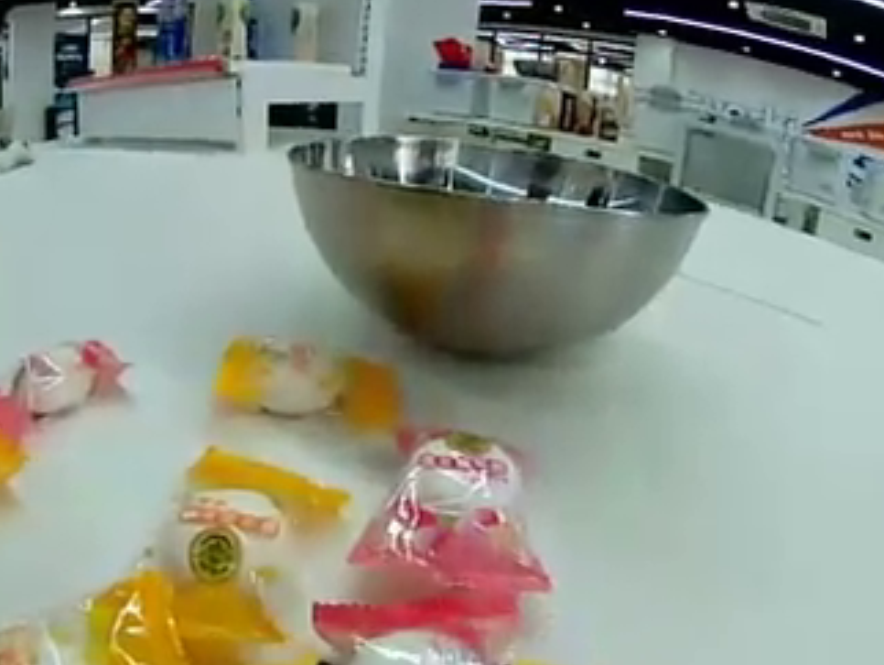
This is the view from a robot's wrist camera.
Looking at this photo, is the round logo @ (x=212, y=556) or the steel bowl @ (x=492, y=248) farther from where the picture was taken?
the steel bowl
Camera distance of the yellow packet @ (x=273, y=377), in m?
0.210m
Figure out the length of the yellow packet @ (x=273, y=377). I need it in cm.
7.3cm
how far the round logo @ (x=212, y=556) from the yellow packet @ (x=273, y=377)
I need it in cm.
9.0cm
